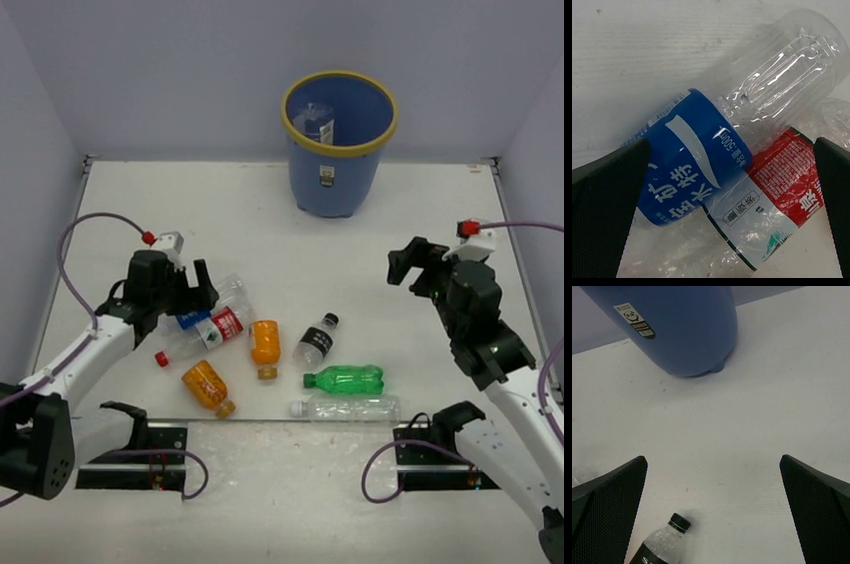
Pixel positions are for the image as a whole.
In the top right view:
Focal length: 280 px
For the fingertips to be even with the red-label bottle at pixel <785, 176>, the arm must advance 0.007m.
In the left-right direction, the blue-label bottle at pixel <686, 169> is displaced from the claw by 0.023m left.
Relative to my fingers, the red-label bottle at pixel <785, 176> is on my right.
